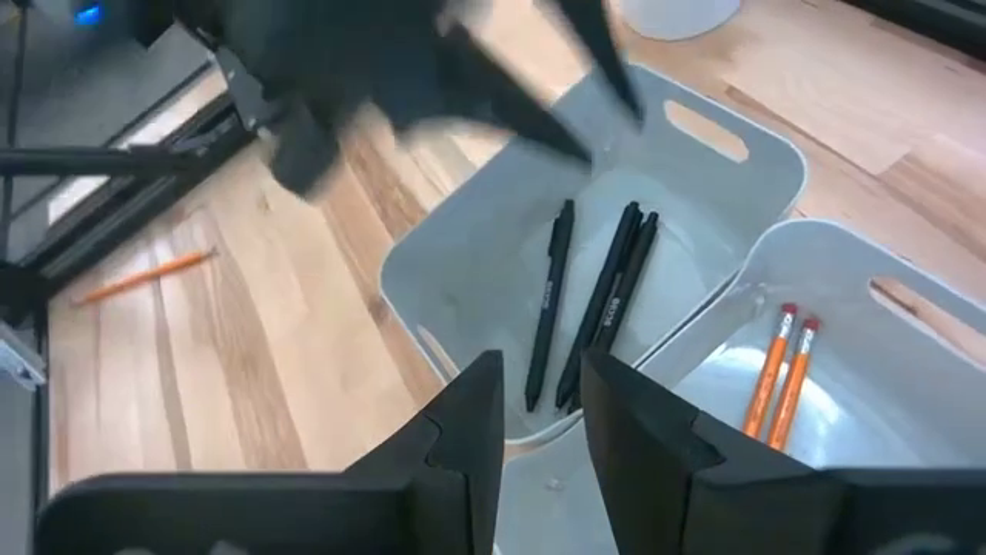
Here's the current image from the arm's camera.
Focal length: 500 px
Want the pencil bin at column 706, row 170 farther from the image centre? Push it from which side, left or right?
1) right 2) left

2

Turning the photo upside down by spinning it 180 degrees, on which side would the pencil bin at column 706, row 170 appear, left or right?
1) left 2) right

1

